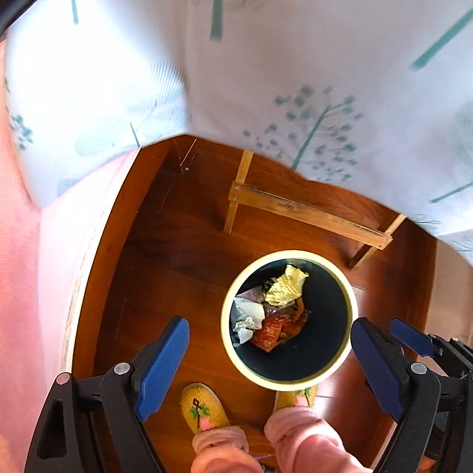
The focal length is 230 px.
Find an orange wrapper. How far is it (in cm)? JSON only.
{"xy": [279, 332], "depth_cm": 52.4}
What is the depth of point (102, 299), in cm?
35.8
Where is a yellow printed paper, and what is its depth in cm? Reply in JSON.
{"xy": [284, 287], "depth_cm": 48.3}
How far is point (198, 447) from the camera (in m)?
0.398
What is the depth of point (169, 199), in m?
0.571
